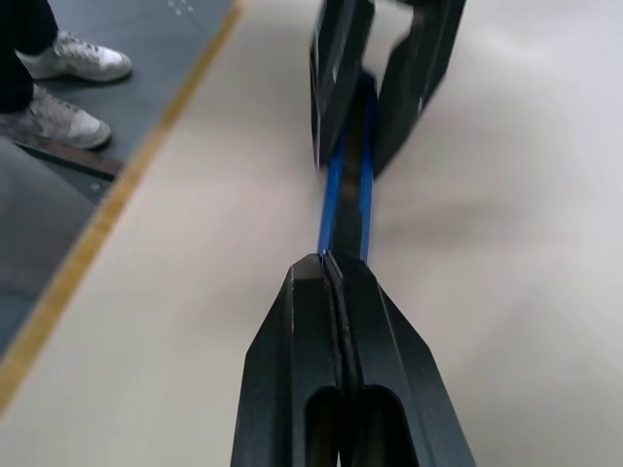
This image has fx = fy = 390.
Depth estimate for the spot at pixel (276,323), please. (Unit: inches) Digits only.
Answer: 2.7
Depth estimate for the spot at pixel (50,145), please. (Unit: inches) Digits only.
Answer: 33.8
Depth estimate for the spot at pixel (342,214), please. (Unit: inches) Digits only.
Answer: 4.8
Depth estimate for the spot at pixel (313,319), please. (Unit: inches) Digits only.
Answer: 2.6
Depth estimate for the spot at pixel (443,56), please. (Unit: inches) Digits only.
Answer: 4.5
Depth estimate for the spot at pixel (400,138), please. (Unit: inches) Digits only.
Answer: 4.8
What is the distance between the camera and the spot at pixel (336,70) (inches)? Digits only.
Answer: 4.4
